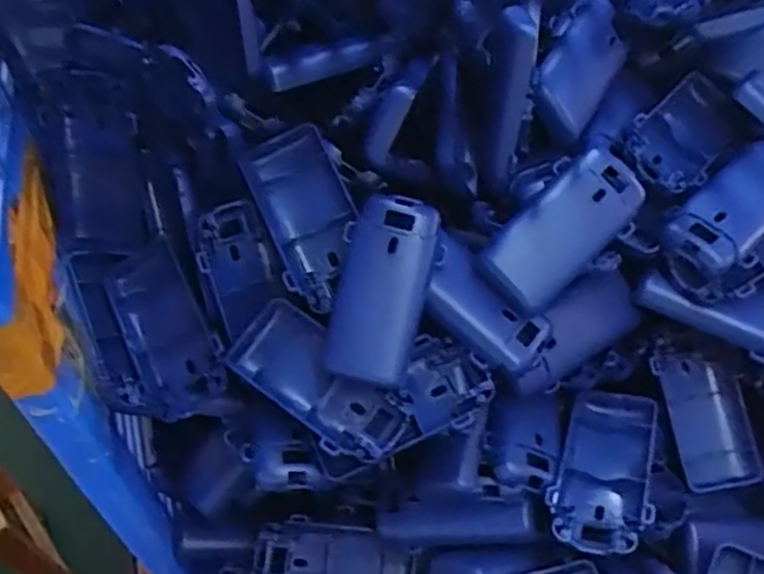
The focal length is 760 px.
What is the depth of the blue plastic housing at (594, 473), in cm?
41.5
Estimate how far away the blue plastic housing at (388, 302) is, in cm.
38.6
